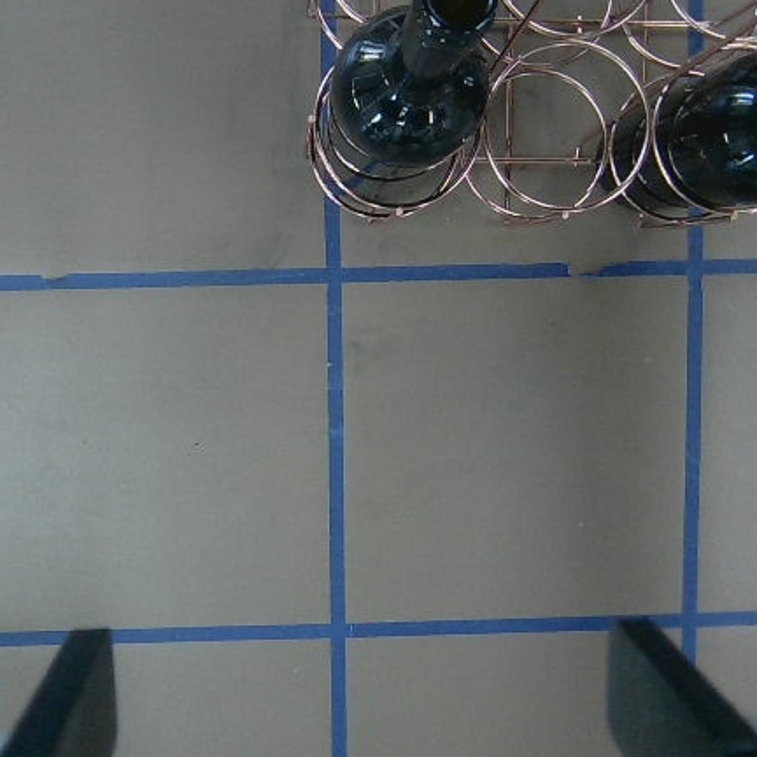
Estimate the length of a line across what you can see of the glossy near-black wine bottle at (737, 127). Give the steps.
Physical size ≈ 6.8 cm
Edge pixels: (732, 63), (744, 208)
Size in pixels = √((744 - 732)² + (208 - 63)²) = 145 px
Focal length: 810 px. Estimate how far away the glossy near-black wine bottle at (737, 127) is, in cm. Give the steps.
Distance from the camera = focal length · physical size / size in pixels = 810 · 6.8 / 145 = 38.0 cm
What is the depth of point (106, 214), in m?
0.524
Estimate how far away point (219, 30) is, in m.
0.517
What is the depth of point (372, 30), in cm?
35.7
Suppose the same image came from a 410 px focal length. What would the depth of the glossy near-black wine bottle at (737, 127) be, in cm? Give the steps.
Distance from the camera = focal length · physical size / size in pixels = 410 · 6.8 / 145 = 19.2 cm
